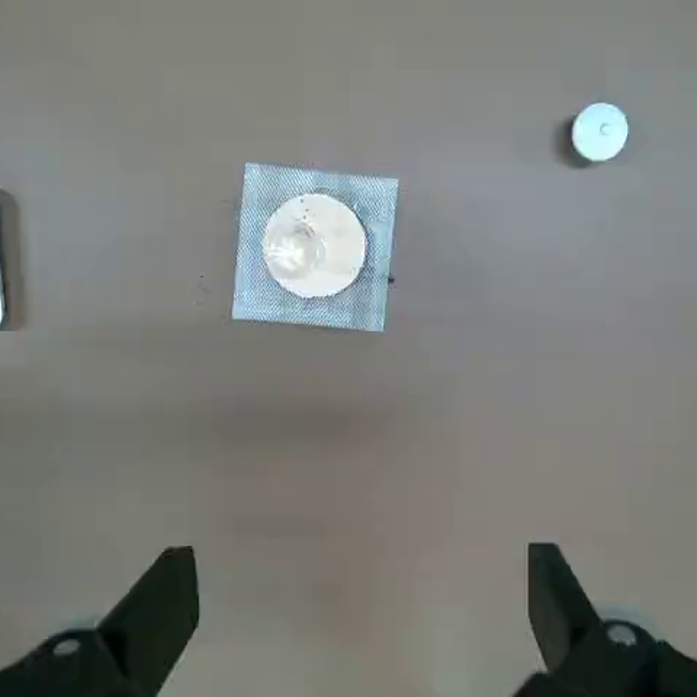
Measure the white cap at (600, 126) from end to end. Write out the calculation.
Real size ≈ 5.1 cm
Endpoints: (600, 103), (600, 160)
Size in pixels = 160 − 103 = 57 px
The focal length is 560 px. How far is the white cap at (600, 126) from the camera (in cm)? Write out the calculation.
Depth = focal length × real size / size in pixels = 560 × 5.1 / 57 = 50.1 cm
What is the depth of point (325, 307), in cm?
46.6
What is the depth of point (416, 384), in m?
0.604
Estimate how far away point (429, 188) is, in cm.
57.2
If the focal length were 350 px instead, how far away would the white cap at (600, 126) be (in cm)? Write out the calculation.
Depth = focal length × real size / size in pixels = 350 × 5.1 / 57 = 31.3 cm
